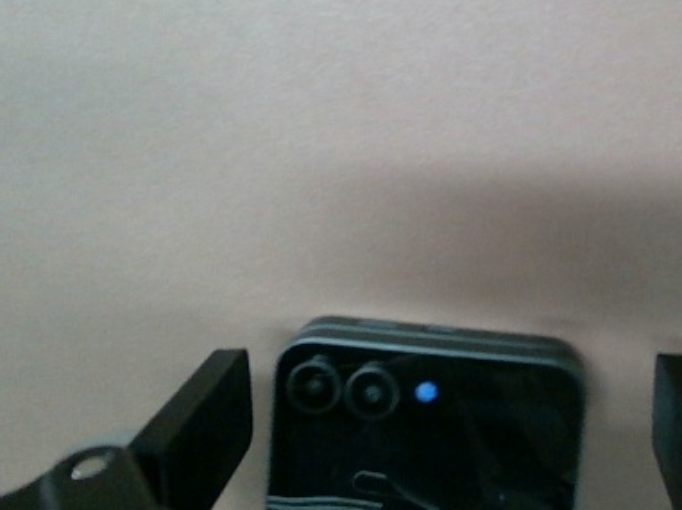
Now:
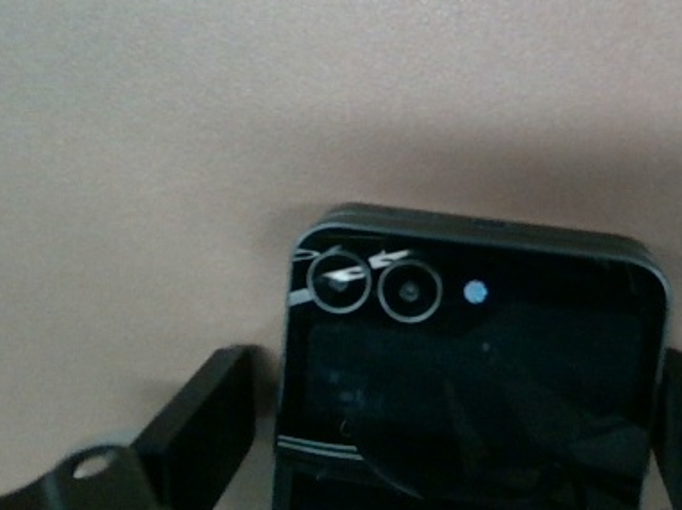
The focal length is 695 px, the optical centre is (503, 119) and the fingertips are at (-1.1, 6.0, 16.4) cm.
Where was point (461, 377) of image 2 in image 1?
[421, 453]
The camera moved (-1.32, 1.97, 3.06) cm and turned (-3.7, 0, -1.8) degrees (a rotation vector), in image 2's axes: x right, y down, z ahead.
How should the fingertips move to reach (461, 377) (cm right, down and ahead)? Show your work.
Same point in image 1: (421, 453)
Lens distortion: small
With the camera's turn undone = (421, 453) rotated by (3.7, 0, 1.8) degrees = (414, 397)
Disparity in x = 414 − 461 = -47 px
Pixels from centre = 414 − 503 = -89 px
Depth = (focal length × move right − pixels from centre × move ahead) ÷ disparity = (695 × (-1.32) − (-89) × 3.06) ÷ (-47) = (-917.4 − (-272.34)) ÷ (-47) = -645.06 ÷ (-47) = 13.7 cm
Right of the camera = (x − centre x) × depth ÷ focal length = (461 − 503) × 13.7 ÷ 695 = -0.8 cm
Down from the camera = (y − centre y) × depth ÷ focal length = (377 − 119) × 13.7 ÷ 695 = 5.1 cm
From the fingertips = (right, down, depth) − fingertips = (-0.8, 5.1, 13.7) − (-1.1, 6.0, 16.4) = (0.3, -0.9, -2.7) cm
Would the fingertips close on that exact spot? maybe
